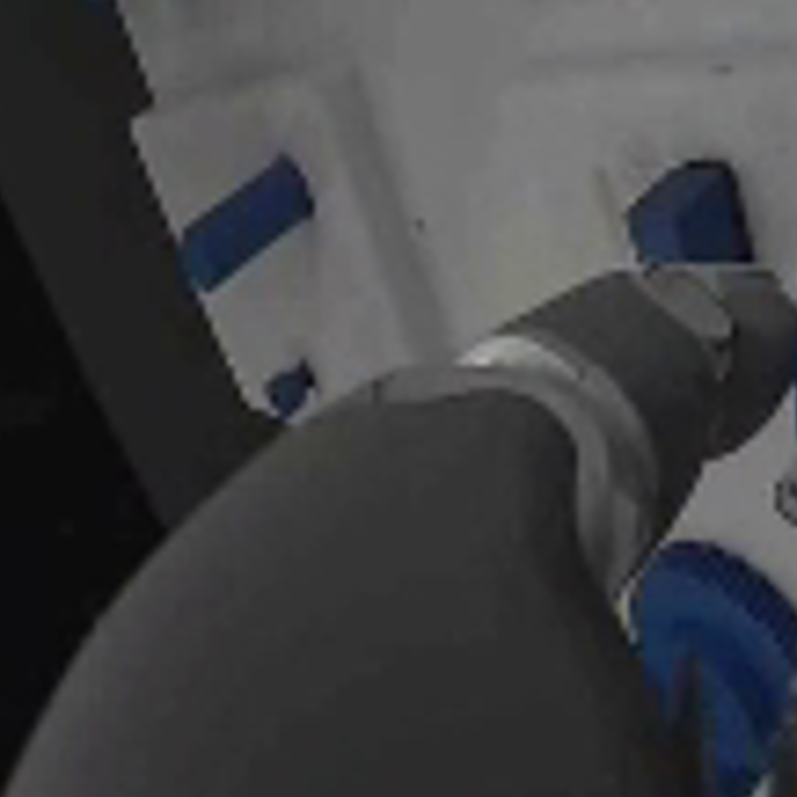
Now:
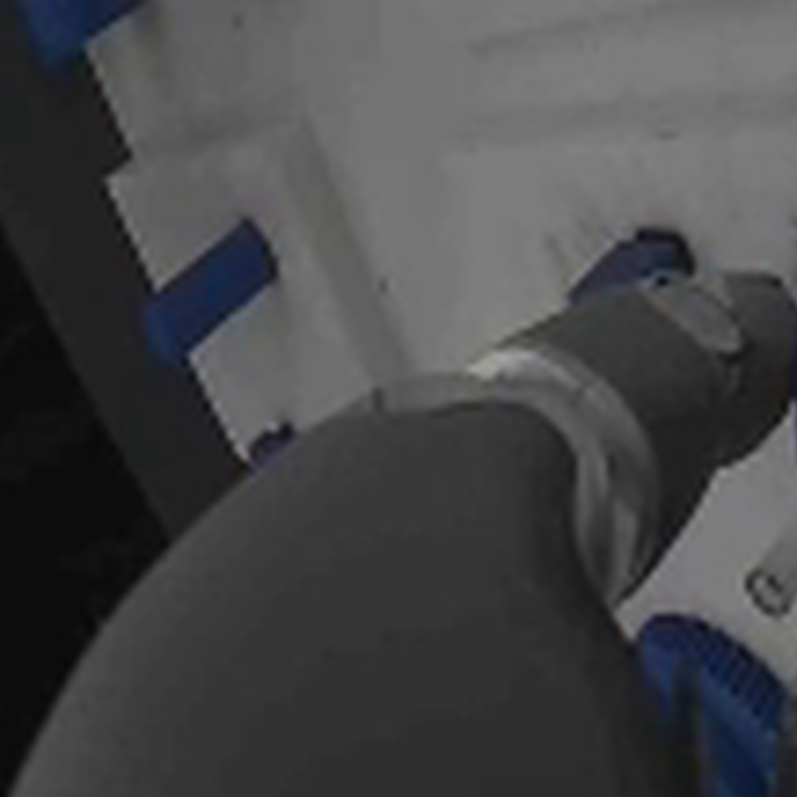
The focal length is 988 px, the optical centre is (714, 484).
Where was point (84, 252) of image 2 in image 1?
[94, 202]
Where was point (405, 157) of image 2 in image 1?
[452, 98]
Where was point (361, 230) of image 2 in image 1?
[399, 170]
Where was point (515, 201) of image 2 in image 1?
[566, 135]
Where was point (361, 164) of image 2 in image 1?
[405, 105]
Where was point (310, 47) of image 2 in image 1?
out of view
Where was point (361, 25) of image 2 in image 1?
out of view
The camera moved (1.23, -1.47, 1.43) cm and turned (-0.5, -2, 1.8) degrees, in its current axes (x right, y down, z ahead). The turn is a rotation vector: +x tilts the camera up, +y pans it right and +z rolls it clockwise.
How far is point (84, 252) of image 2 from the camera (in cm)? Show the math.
Match in image 1: (94, 202)
Lens distortion: too large to triangulate
Estimated depth ≈ 44.7 cm
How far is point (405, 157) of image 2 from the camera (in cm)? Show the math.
Match in image 1: (452, 98)
Lens distortion: too large to triangulate
Estimated depth ≈ 20.8 cm
